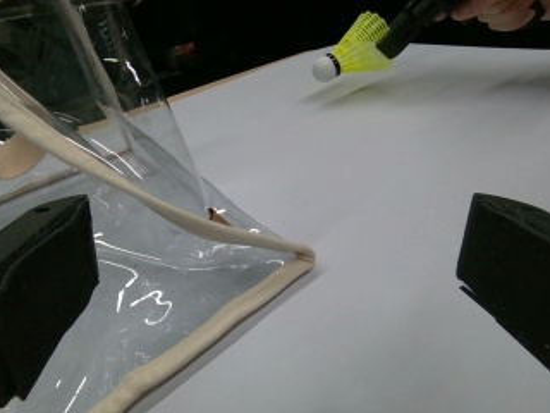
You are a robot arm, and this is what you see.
Operator: Find the depth of pixel 311,376.
Robot: approximately 15.1 cm
Operator: Looking at this photo, is pixel 272,147 or pixel 152,203 farther from where the picture was taken?
Robot: pixel 272,147
Operator: Find out if pixel 134,355 is farther than 40 cm from the camera
Robot: no
Operator: Estimate how far pixel 311,376 lies from pixel 409,100 in the physical scene.
Robot: approximately 34.1 cm
